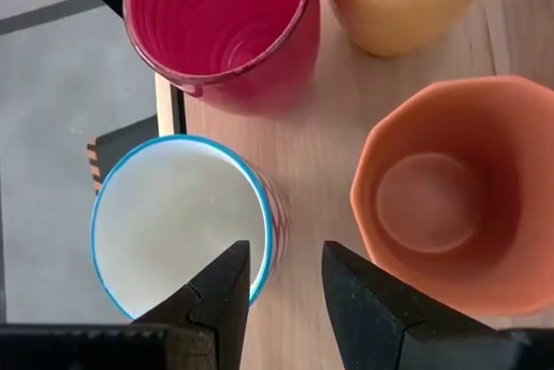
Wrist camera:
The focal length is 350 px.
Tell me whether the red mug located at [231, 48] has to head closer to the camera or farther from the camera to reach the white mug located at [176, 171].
closer

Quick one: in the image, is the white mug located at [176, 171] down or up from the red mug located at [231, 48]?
down

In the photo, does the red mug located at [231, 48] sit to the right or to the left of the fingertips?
left

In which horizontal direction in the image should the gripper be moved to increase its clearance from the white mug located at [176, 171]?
right

